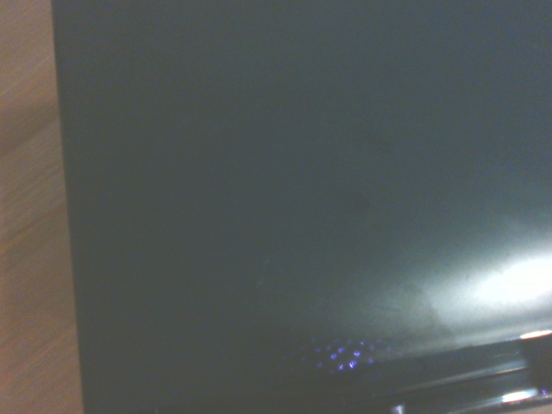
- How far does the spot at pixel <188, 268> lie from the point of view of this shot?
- Around 5.2 in.
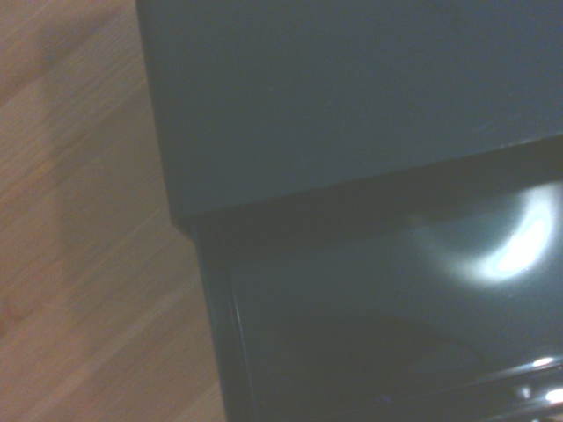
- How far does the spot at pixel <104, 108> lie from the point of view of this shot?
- Around 12.2 in.
